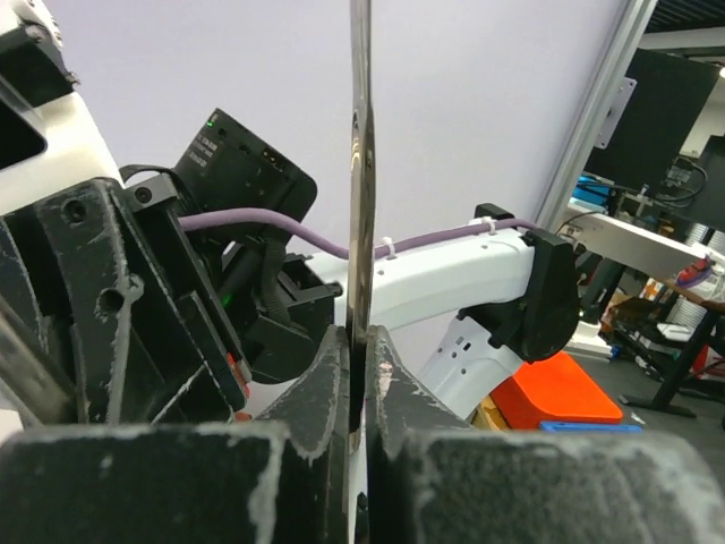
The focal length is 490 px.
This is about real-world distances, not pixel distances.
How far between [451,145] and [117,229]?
575 millimetres

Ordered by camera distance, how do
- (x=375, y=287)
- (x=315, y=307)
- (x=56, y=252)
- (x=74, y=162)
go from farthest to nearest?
1. (x=375, y=287)
2. (x=315, y=307)
3. (x=74, y=162)
4. (x=56, y=252)

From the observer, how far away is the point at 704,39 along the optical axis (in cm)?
406.7

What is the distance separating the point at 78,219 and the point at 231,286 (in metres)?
0.124

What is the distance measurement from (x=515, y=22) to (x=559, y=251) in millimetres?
392

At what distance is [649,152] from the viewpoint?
79.6cm

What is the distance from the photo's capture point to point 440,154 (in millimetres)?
678

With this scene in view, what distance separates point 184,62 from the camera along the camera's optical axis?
59.0cm

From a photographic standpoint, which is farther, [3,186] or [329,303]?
[329,303]

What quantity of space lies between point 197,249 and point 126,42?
45.4 cm

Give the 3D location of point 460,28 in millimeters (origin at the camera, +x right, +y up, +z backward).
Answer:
(125, 310, -621)

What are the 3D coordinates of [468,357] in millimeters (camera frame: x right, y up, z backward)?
(95, -77, -439)

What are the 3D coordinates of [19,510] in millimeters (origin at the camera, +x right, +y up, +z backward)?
(-22, -15, -31)

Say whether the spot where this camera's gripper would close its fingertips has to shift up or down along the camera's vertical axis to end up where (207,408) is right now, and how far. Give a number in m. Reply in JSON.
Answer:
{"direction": "down", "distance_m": 0.033}

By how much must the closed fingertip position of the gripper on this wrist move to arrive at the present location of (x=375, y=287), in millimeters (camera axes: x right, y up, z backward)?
(10, 8, -196)

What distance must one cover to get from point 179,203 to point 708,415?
3890 millimetres

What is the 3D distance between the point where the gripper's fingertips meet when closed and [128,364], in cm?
7.8

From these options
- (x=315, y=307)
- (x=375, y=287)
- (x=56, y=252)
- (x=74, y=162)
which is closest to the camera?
(x=56, y=252)

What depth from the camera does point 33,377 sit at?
0.130 metres

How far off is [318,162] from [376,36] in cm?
17.2

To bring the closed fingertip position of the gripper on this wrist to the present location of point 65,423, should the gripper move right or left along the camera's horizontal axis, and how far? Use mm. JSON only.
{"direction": "left", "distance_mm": 83}

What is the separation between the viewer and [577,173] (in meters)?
0.697

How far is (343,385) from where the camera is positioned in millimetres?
99

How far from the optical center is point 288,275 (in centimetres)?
31.8

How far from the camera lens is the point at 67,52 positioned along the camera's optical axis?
1.860ft

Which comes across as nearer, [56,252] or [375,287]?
[56,252]

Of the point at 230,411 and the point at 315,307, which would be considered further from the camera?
the point at 315,307
